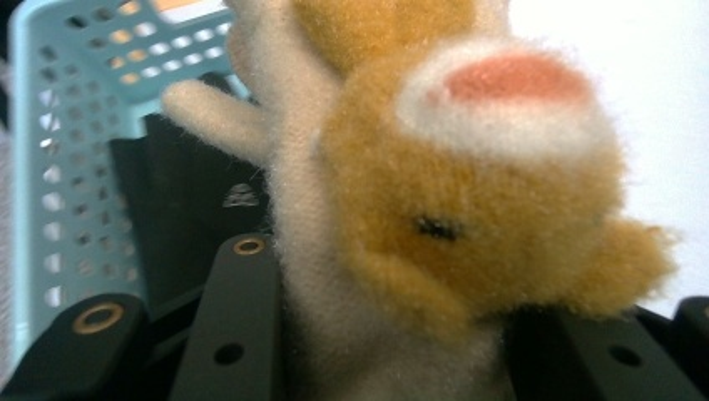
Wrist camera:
What depth does the camera see pixel (x=20, y=243) at? I need it in mm. Leave out the unit.
149
What depth does the camera see the teal plastic basket at (x=51, y=126) at? I need it in mm. Leave out the unit.
182
What depth does the camera see pixel (x=99, y=132) at? I need it in mm. Leave out the unit.
217
What depth does the camera see pixel (x=407, y=259) at? I need it in mm. Leave out the unit.
60
What depth does the camera see pixel (x=552, y=114) at? I need it in mm. Leave out the unit.
51
